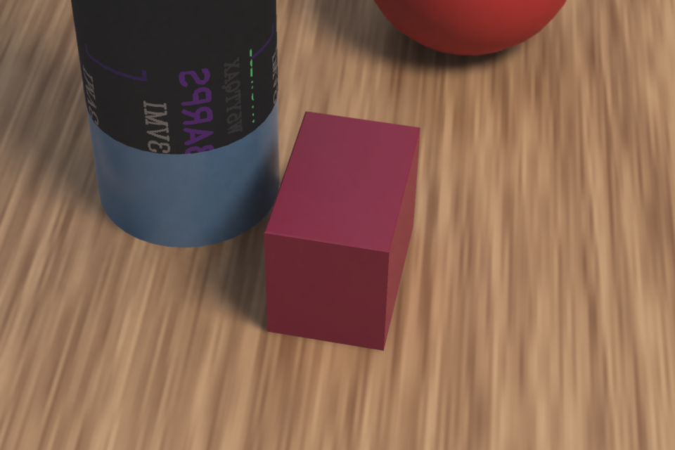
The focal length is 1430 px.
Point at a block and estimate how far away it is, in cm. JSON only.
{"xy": [341, 230], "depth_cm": 40.2}
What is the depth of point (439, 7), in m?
0.488
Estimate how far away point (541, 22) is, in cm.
50.3
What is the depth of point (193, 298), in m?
0.441
